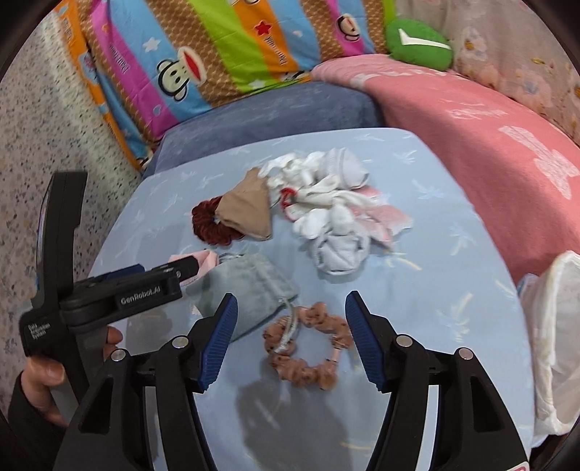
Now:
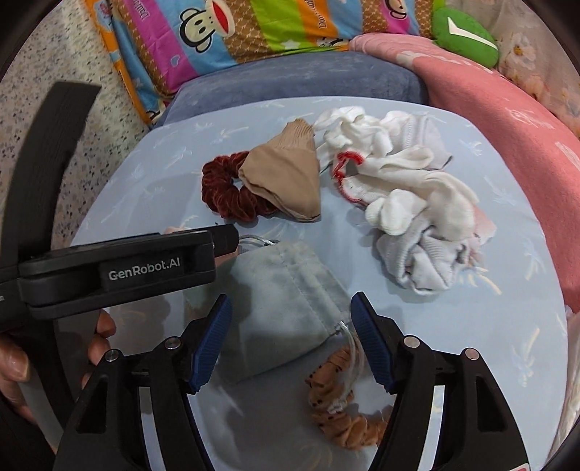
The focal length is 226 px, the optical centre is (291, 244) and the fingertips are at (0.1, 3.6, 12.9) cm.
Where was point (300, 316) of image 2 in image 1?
[257, 297]
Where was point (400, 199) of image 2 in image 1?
[315, 215]
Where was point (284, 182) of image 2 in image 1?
[245, 216]
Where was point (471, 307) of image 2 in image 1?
[388, 282]
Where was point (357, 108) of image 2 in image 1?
[289, 155]
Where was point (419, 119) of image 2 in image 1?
[338, 151]
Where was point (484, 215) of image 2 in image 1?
[398, 212]
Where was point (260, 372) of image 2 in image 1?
[234, 338]
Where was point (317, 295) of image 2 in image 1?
[267, 283]
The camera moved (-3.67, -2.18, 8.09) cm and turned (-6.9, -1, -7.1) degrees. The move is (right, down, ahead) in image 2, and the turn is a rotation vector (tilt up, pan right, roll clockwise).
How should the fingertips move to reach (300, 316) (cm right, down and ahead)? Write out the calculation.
Same point in image 1: (257, 297)
Lens distortion: small
With the camera's turn undone = (257, 297) rotated by (6.9, 1, 7.1) degrees = (257, 265)
Shift in y = 265 - 316 = -51 px
Pixels from centre = 265 - 244 = 21 px
Depth = (focal length * move down - pixels from centre * move ahead) / shift = (226 * (-2.18) - 21 * 8.09) / (-51) = (-492.68 - 169.89) / (-51) = -662.57 / (-51) = 13.0 cm
Right of the camera: about 0.5 cm
Down from the camera: about 4.3 cm
Offset = (right, down, depth) - fingertips = (0.5, 4.3, 13.0) - (0.1, 3.6, 12.9) = (0.4, 0.7, 0.1) cm
If I closed now, would that point be between the fingertips? yes
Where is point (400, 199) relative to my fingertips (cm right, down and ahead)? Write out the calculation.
Same point in image 1: (315, 215)
Lens distortion: too large to triangulate
Depth: about 12.5 cm
Right of the camera: about 6.7 cm
Down from the camera: about -2.7 cm
Offset = (right, down, depth) - fingertips = (6.7, -2.7, 12.5) - (0.1, 3.6, 12.9) = (6.6, -6.3, -0.4) cm
If I closed now, would that point be between the fingertips? no
